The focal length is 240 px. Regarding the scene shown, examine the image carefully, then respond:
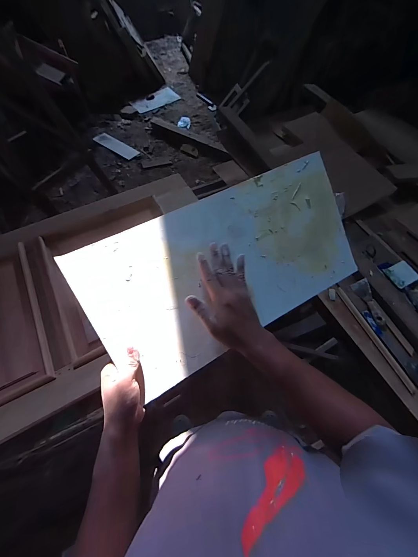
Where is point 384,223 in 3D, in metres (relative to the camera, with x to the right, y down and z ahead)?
(0.752, -0.236, 1.035)

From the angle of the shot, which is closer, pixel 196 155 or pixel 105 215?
pixel 105 215

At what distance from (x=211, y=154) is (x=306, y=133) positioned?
4.748ft

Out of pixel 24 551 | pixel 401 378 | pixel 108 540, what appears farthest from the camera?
pixel 24 551

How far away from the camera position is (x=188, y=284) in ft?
1.462

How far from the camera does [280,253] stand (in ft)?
1.681

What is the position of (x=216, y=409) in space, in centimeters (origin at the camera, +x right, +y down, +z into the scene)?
(4.2, 76.8, 141.0)

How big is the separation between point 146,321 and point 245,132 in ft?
3.859

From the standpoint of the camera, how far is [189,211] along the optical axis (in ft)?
1.440

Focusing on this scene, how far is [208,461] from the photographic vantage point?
1.141ft

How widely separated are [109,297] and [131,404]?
0.172 metres

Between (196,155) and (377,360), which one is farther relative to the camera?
(196,155)

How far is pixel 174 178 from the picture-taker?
3.907ft

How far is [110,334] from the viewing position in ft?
1.316

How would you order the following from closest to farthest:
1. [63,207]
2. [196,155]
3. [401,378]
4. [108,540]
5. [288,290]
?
1. [108,540]
2. [288,290]
3. [401,378]
4. [63,207]
5. [196,155]

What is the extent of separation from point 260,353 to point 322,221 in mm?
331

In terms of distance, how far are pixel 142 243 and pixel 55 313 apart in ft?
2.079

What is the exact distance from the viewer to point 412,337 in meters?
0.772

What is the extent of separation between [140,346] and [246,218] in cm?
31.1

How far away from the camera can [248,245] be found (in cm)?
48.6

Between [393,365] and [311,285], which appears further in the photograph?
[393,365]

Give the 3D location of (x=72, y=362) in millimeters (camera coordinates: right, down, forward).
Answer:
(-432, 265, 765)

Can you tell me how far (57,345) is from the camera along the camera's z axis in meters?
0.794
